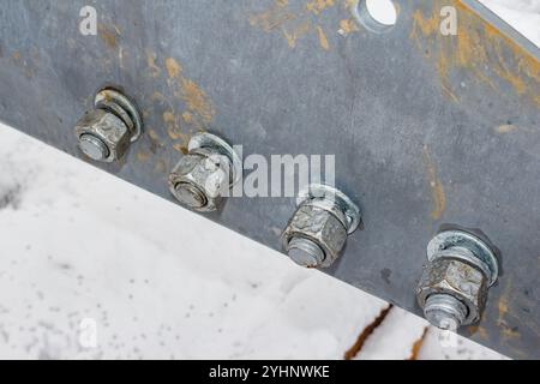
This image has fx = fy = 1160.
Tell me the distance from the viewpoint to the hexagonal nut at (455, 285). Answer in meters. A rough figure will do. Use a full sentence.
Along the camera's viewing axis, the hexagonal nut at (455, 285) is 0.54 m out.
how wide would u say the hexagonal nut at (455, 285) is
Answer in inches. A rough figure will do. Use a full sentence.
To grasp the hexagonal nut at (455, 285), the gripper must open about 1 in.
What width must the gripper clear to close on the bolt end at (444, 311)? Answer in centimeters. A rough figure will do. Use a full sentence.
A gripper closing on the bolt end at (444, 311) needs an opening of about 2 cm.
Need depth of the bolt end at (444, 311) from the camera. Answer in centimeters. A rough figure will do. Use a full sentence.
The distance from the camera to the bolt end at (444, 311) is 55 cm.
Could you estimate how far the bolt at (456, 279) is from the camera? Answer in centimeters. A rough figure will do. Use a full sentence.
In this image, the depth of the bolt at (456, 279) is roughly 55 cm.
